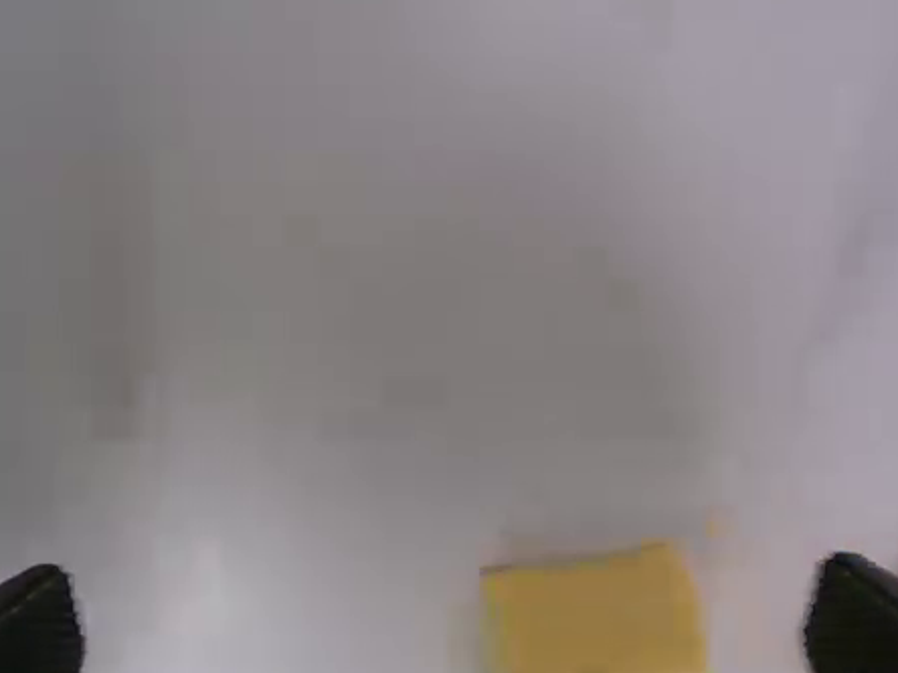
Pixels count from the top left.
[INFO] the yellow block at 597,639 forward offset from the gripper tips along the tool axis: 0.7 in.
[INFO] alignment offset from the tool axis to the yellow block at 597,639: Right by 1.0 in, down by 1.0 in.
